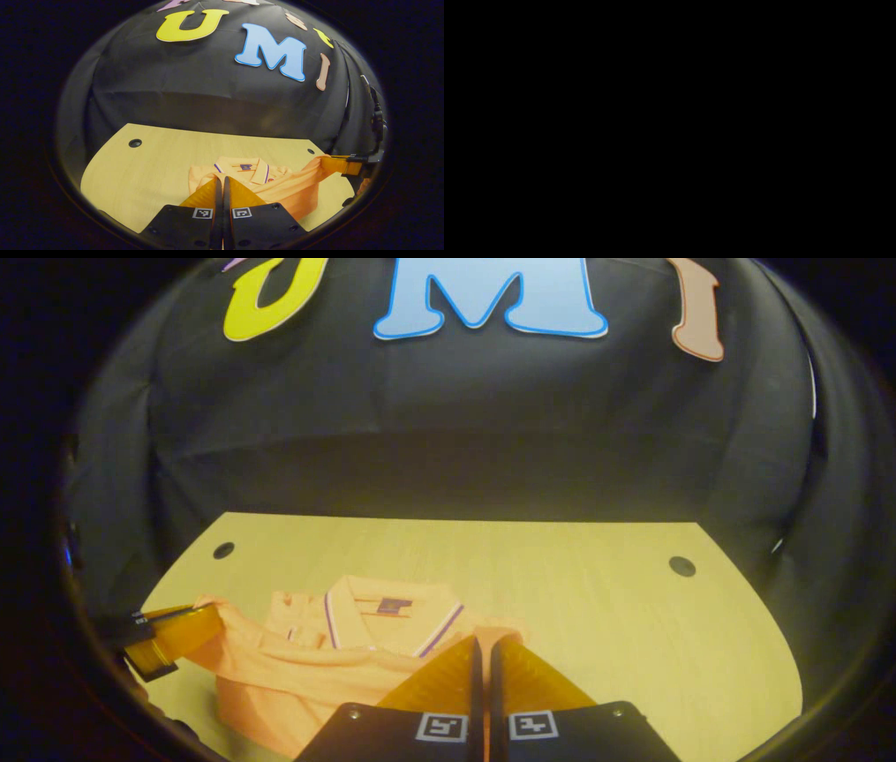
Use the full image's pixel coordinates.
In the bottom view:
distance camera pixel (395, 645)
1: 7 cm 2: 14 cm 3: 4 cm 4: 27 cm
4
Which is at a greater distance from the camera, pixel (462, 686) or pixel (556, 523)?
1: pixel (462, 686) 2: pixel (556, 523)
2
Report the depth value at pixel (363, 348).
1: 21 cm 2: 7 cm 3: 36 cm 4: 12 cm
3
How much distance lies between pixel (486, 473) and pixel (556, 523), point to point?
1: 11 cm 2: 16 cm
2
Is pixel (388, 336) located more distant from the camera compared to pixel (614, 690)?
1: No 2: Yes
2
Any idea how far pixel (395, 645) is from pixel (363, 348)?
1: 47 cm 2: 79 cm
1
